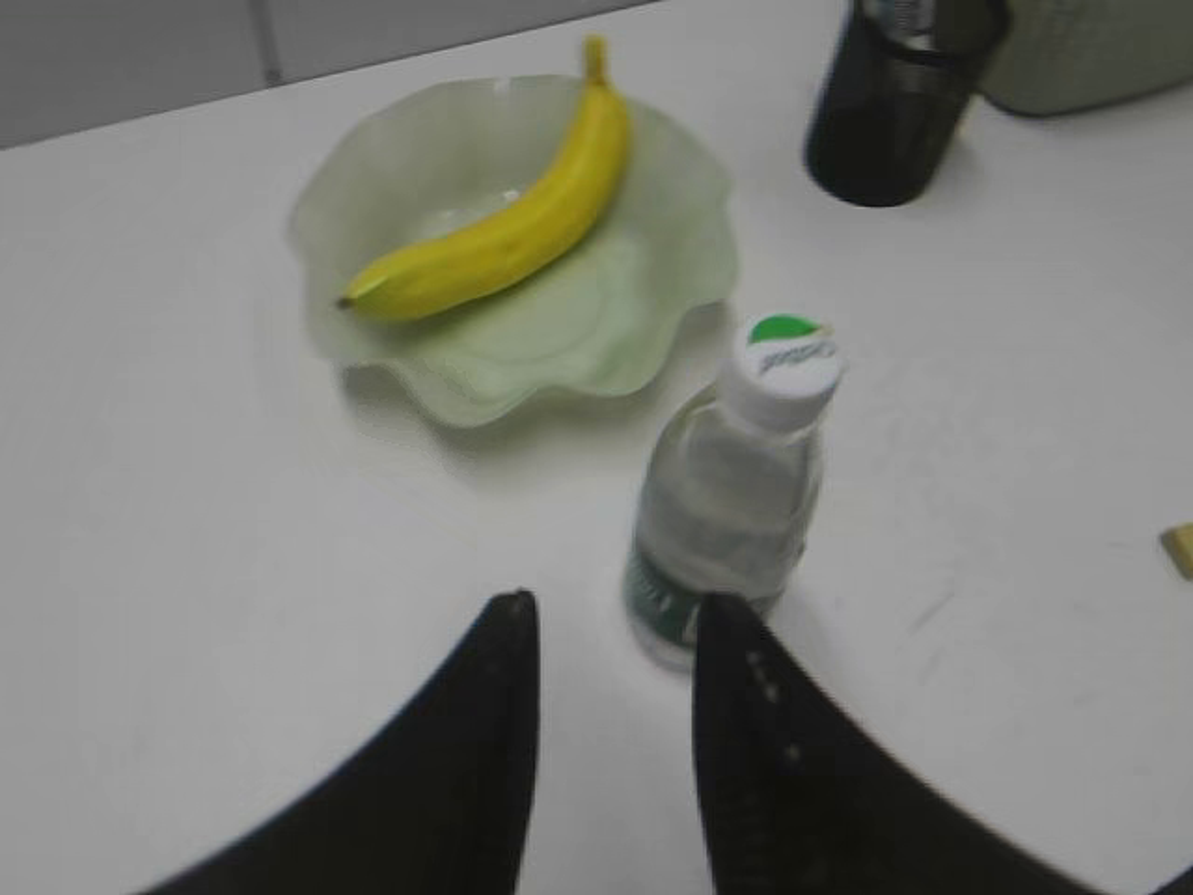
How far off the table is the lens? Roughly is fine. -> It's 359 millimetres up.
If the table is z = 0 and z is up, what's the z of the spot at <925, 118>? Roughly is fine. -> It's 61 millimetres up.
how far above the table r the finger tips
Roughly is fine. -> The tips are 242 millimetres up.
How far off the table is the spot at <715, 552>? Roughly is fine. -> Its height is 100 millimetres.
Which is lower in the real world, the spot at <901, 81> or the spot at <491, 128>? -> It's the spot at <491, 128>.
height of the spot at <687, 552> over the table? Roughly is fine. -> Its height is 95 millimetres.
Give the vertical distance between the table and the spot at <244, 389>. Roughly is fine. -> Its height is 0 millimetres.
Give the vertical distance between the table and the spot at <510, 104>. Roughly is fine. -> It's 46 millimetres up.
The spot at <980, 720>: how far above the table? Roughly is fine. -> Its height is 0 millimetres.
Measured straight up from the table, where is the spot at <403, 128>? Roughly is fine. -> Its height is 48 millimetres.
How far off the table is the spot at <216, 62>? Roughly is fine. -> Its height is 22 millimetres.
